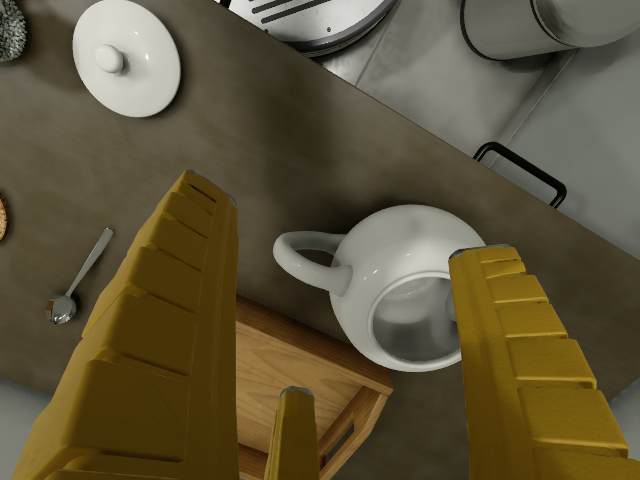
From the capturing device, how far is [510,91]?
0.99m

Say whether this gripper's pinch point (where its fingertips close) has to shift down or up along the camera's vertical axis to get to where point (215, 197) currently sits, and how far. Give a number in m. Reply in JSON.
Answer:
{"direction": "up", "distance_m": 0.037}

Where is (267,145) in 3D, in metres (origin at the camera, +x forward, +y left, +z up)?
(0.317, 0.048, 0.087)

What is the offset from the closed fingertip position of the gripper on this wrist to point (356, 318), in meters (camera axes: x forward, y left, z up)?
(0.126, -0.025, -0.035)

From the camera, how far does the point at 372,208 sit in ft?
1.11

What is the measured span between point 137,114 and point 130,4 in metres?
0.08

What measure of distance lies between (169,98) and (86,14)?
3.18 inches

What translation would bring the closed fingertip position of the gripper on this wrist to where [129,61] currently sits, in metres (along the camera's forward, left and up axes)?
(0.137, 0.151, 0.163)

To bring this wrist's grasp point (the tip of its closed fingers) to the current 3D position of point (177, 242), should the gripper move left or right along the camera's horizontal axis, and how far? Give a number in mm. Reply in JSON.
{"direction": "left", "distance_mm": 34}

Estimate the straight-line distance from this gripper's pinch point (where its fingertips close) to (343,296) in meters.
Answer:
0.13

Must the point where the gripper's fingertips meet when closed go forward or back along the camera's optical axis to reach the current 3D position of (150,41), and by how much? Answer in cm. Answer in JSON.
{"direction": "forward", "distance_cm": 13.6}

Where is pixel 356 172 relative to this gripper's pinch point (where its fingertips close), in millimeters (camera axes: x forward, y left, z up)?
(192, -32, 87)

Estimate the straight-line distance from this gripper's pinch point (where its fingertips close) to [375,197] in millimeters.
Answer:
218

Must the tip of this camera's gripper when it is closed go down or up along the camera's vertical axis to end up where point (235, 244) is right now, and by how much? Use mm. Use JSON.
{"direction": "up", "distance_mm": 22}

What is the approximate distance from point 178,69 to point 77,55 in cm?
8.0

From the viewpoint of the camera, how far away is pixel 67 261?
14.42 inches

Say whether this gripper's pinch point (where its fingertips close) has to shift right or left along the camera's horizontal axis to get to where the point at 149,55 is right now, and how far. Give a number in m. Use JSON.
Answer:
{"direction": "left", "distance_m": 0.136}

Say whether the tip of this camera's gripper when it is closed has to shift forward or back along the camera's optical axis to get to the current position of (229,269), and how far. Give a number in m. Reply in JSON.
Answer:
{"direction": "back", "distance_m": 0.047}

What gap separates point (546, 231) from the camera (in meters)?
0.35

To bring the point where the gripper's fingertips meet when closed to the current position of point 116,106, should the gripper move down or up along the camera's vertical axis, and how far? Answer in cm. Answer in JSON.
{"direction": "up", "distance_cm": 13.7}
